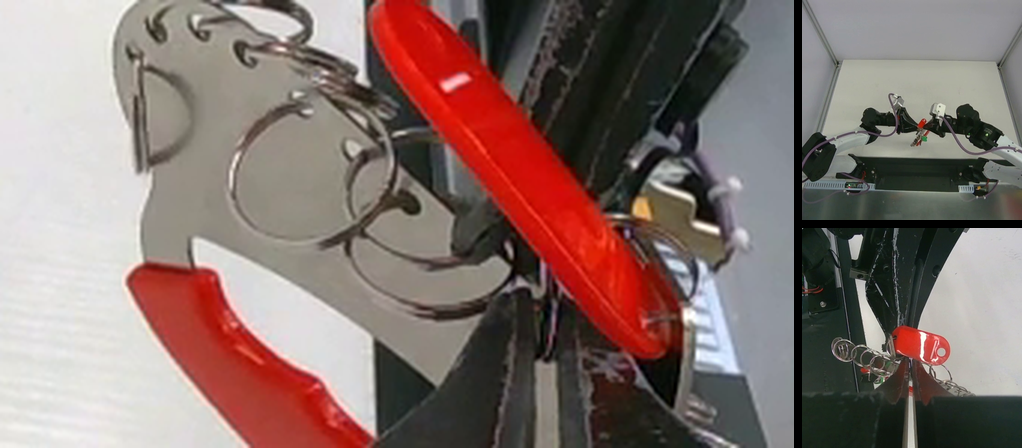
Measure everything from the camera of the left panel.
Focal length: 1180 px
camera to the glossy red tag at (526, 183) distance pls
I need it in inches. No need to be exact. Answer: approx. 5in
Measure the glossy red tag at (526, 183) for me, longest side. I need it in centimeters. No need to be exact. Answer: approx. 5cm
